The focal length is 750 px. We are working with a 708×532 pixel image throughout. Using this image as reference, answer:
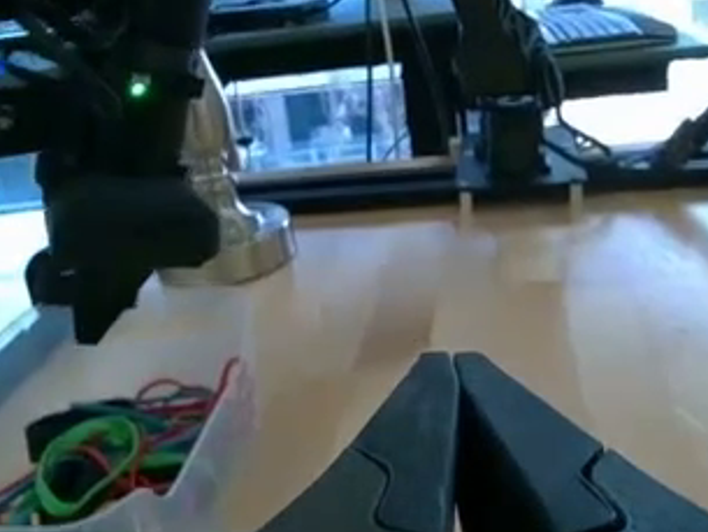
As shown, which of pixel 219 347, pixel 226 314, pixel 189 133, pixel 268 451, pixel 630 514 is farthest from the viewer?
pixel 189 133

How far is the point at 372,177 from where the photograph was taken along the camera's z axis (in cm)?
80.8

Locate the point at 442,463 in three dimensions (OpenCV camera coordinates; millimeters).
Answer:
(9, 19, 73)

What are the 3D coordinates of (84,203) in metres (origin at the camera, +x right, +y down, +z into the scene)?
(-0.104, -0.024, 0.293)

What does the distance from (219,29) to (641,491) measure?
1.175 meters

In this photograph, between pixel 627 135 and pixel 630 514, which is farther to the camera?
pixel 627 135

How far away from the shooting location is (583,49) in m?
1.020

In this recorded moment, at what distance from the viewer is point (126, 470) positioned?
14.00 inches

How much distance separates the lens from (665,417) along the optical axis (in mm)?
400

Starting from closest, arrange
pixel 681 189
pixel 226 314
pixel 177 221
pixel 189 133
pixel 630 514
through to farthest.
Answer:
1. pixel 630 514
2. pixel 177 221
3. pixel 226 314
4. pixel 189 133
5. pixel 681 189

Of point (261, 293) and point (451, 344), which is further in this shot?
point (261, 293)

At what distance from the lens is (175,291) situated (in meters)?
0.640

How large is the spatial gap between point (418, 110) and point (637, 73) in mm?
322

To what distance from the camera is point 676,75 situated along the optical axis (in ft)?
3.248

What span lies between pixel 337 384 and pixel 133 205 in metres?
0.215

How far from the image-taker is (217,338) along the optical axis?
21.77 inches

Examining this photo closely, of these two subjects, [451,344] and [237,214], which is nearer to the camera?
[451,344]

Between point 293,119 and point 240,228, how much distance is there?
2.163 m

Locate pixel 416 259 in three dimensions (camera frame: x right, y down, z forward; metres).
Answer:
(0.054, -0.006, 0.636)

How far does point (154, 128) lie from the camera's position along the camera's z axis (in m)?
0.338

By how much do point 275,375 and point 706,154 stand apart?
0.496 meters

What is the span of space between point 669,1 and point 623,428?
10.030 feet

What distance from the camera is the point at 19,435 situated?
471mm
